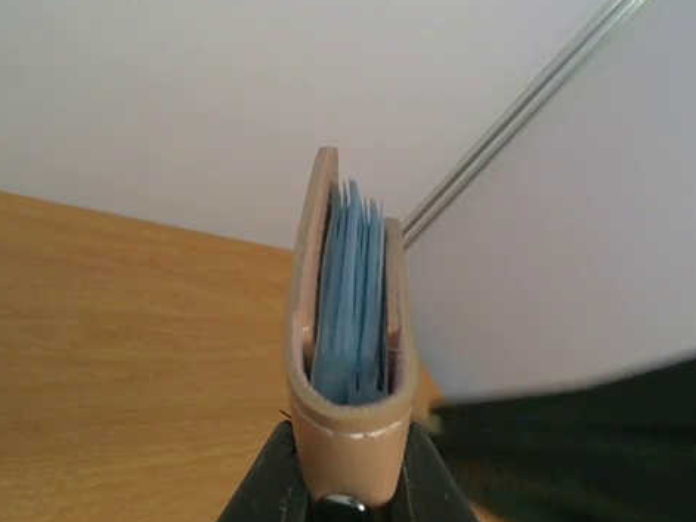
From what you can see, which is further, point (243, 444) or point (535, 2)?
point (535, 2)

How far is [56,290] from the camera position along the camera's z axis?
1.757ft

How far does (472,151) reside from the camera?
91.6 cm

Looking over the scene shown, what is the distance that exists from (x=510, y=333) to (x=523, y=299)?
0.054 meters

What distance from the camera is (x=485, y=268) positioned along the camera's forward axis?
90.1cm

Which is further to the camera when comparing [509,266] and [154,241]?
[509,266]

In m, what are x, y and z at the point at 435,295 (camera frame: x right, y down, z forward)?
(0.143, 0.055, 0.950)

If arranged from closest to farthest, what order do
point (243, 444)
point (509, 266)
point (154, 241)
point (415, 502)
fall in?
point (415, 502)
point (243, 444)
point (154, 241)
point (509, 266)

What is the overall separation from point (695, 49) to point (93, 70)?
73.2 centimetres

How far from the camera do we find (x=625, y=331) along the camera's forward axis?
762 mm

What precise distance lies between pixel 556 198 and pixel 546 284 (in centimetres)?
12.7

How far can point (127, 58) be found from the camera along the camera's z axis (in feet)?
1.775

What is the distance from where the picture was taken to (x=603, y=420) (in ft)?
0.373

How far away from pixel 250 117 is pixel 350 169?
0.195 meters

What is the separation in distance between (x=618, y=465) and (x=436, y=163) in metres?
0.819

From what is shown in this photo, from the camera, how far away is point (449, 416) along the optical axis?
0.128 m

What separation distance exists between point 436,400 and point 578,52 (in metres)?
0.547

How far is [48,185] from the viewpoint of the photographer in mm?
601

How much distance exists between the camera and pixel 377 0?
24.64 inches

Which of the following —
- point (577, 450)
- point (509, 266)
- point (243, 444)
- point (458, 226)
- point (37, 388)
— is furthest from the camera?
point (458, 226)

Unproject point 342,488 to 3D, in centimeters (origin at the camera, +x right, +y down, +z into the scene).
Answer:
(-0.1, 2.7, 6.8)

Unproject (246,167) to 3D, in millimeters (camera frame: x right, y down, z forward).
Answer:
(-127, -116, 718)

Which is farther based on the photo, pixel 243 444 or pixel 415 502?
pixel 243 444
